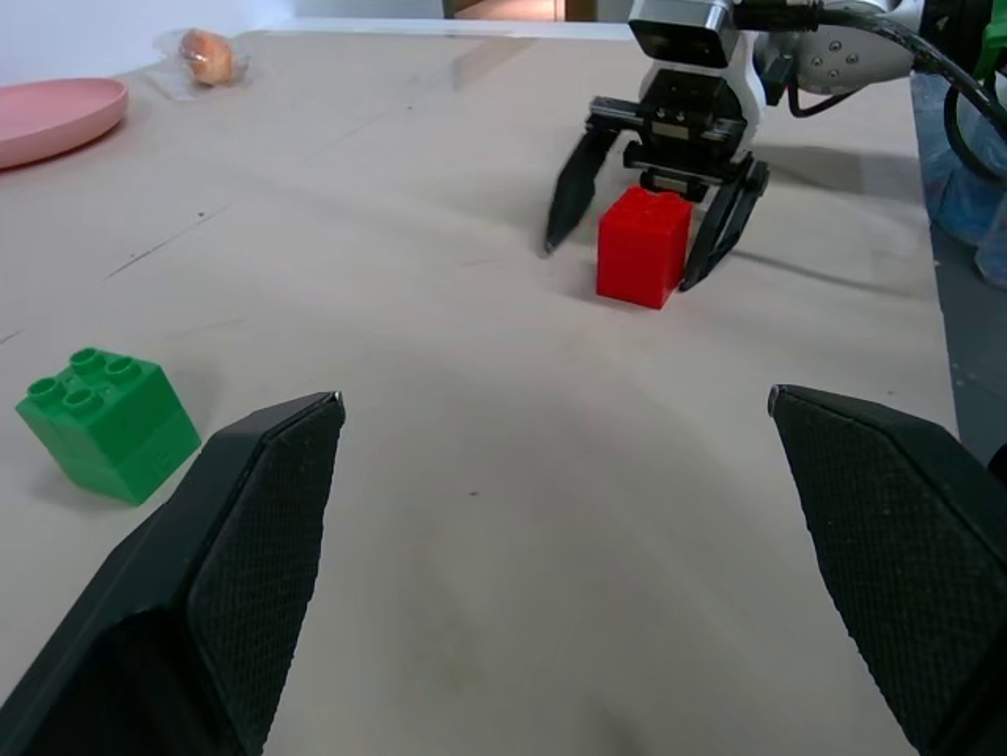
Please tell me the depth of the red cube @ (x=642, y=246) as seen from the camera. Roughly is fine. Answer: 0.25 m.
width check, the green cube @ (x=96, y=424) vs 0.08 m: is it wider Answer: No.
Tell me how far it is between the green cube @ (x=96, y=424) and the red cube @ (x=642, y=246). Roughly is fine. Answer: 0.20 m.
Find the distance between the green cube @ (x=96, y=424) and the camera. Roughly is fine. Answer: 0.19 m.
